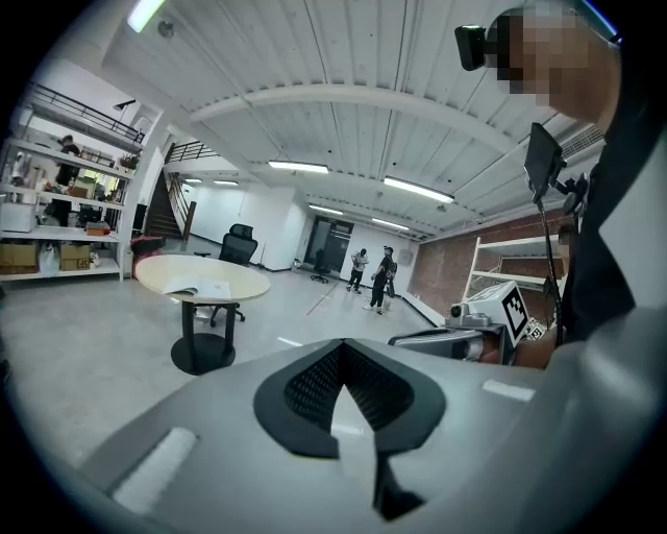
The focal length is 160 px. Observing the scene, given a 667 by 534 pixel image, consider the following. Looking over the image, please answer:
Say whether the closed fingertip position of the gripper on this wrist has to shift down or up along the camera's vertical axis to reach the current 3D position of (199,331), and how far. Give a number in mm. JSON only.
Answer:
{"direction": "down", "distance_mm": 626}

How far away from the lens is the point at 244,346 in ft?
4.42

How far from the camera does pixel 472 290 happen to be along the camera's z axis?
81.47 inches

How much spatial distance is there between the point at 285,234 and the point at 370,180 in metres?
3.04

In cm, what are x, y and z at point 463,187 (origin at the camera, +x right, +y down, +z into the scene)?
(219.4, -136.3, 213.2)

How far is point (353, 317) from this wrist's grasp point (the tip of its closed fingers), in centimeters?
312.9

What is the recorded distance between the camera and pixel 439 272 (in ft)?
13.65

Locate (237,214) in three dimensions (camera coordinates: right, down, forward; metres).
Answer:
(-3.455, -1.779, 4.790)

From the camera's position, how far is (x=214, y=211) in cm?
483.5

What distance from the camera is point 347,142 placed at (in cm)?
214.9

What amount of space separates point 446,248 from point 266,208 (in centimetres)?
574.6

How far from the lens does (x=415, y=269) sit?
228.74 inches

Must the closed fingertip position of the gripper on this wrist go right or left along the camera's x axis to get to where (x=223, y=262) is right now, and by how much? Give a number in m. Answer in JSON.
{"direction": "left", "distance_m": 1.148}

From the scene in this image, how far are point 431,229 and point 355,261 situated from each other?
2832 millimetres

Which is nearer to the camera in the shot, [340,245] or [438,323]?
[438,323]

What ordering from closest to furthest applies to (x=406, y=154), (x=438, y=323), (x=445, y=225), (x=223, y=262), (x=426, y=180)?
(x=223, y=262), (x=406, y=154), (x=426, y=180), (x=438, y=323), (x=445, y=225)

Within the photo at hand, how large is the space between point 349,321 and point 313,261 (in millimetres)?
3172

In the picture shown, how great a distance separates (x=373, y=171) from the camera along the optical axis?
281.1 cm

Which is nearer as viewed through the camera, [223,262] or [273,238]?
[223,262]

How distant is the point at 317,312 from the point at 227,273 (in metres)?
1.96

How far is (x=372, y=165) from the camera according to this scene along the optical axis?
2.62m

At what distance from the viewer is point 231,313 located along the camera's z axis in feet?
3.76

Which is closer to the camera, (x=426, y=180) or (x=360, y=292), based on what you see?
(x=426, y=180)

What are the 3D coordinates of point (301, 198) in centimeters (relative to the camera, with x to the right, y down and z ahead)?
(-120.0, -229.3, 508.2)

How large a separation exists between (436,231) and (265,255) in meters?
5.74

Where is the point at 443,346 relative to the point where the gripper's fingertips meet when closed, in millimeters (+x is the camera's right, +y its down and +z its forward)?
(101, 30, 22)

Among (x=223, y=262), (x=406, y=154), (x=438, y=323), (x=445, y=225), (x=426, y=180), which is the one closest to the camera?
(x=223, y=262)
